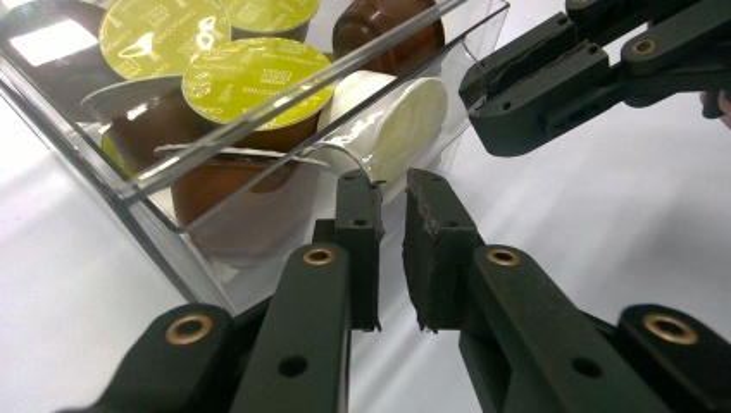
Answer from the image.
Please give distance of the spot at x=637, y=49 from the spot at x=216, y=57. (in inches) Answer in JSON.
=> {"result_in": 5.1}
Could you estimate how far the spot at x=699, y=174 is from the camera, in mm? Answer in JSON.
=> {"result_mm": 240}
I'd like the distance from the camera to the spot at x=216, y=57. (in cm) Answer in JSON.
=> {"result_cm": 13.0}
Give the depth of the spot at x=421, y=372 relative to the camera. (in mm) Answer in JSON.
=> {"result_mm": 160}
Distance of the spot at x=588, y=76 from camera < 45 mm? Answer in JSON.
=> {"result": false}
